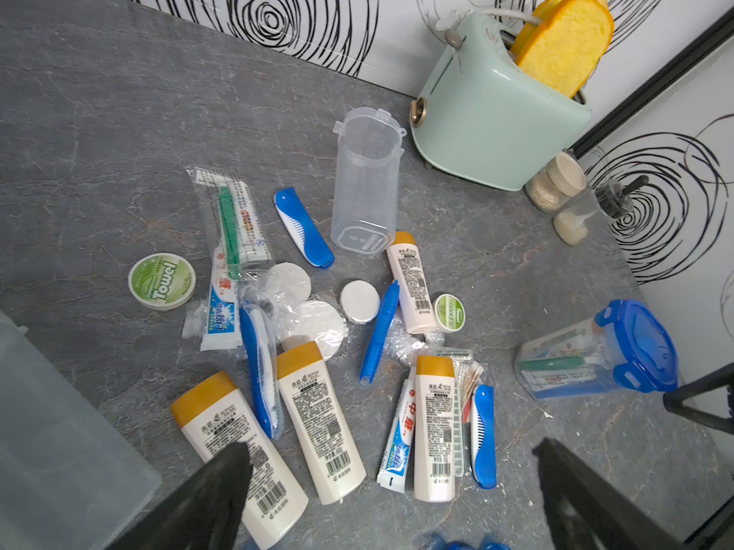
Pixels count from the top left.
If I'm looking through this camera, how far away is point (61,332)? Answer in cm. 24.2 centimeters
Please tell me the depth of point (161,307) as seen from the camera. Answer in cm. 26.6 centimeters
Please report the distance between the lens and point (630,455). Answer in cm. 40.9 centimeters
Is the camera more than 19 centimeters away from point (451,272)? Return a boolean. true
